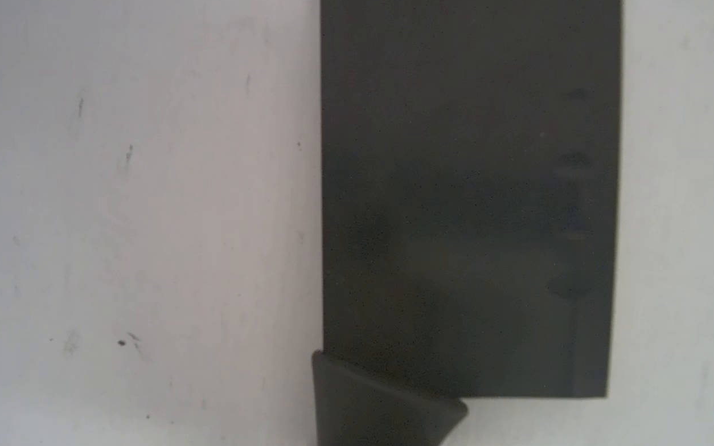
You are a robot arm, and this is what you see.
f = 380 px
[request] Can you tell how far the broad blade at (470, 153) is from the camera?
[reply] 9.6 cm.
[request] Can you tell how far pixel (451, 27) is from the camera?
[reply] 9.5 cm.
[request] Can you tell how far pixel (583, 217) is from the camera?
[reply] 9.7 cm.
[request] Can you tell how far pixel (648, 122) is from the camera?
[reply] 9.8 cm.
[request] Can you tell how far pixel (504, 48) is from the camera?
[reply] 9.5 cm.
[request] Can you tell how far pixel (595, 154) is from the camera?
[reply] 9.7 cm.
